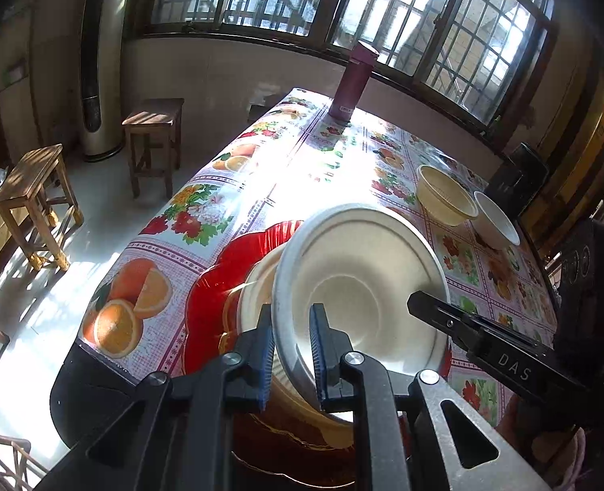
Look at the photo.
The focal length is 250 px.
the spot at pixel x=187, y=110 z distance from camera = 54 inches
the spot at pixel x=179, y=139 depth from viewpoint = 50 inches
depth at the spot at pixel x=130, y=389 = 5 inches
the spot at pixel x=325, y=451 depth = 4 inches
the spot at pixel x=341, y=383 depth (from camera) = 3 inches
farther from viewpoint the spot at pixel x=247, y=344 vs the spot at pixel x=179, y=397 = the spot at pixel x=247, y=344
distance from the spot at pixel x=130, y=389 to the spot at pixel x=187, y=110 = 68 inches
